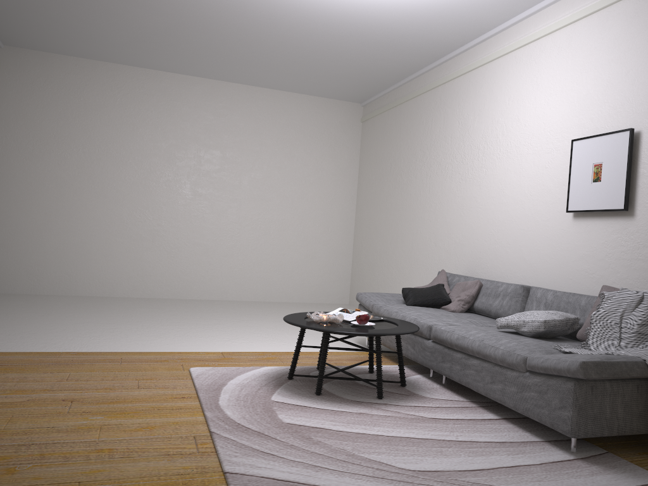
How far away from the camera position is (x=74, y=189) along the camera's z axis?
7.59 m

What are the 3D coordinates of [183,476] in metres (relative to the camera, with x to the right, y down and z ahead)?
(-0.65, 0.94, 2.26)

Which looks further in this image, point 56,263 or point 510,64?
point 56,263

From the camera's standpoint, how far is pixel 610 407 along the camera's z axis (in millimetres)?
2832

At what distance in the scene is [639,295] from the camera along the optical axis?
10.8 feet

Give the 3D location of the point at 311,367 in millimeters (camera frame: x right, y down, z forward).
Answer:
(-269, 947, 4271)

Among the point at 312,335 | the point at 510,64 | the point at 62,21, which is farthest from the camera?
the point at 62,21

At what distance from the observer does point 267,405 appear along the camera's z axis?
3243 mm

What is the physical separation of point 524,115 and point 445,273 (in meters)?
1.64

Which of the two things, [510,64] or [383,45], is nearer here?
[510,64]

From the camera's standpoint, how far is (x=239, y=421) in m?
2.95

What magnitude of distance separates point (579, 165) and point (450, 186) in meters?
2.02

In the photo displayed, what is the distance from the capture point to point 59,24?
6329 millimetres

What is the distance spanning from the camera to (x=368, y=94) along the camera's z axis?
8375 mm

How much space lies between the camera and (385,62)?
686 centimetres

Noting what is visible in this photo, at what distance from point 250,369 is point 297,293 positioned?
4.61m

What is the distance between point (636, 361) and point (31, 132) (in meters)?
7.51

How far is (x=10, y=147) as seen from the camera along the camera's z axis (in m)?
7.31

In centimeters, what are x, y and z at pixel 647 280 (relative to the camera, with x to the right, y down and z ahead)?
(202, 24, 375)

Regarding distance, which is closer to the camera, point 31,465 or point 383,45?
point 31,465

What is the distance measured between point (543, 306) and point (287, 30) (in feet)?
12.8

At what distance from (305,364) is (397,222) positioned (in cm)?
345

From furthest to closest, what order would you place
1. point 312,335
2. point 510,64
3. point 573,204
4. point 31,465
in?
1. point 312,335
2. point 510,64
3. point 573,204
4. point 31,465
